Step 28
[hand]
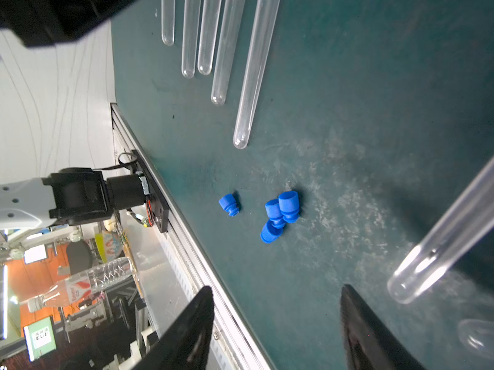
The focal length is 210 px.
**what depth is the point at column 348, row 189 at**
about 0.128m

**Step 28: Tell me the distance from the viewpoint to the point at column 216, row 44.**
about 0.213m

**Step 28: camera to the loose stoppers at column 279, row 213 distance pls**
about 0.164m

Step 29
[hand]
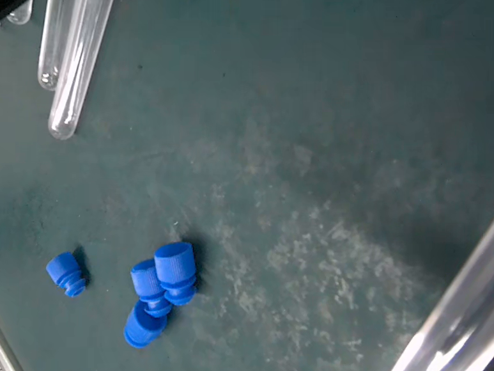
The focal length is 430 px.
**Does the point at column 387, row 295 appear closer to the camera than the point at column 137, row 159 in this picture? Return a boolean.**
true

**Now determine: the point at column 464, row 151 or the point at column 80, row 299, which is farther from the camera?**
the point at column 80, row 299

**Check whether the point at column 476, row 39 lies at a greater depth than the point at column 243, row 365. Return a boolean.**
false

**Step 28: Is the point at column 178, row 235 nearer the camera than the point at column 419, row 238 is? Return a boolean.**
false

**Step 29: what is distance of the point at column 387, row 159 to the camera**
about 0.130m

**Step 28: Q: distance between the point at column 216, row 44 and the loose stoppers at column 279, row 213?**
about 0.171m

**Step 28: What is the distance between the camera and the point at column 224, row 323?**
about 0.295m

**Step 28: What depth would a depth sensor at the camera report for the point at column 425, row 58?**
about 0.087m

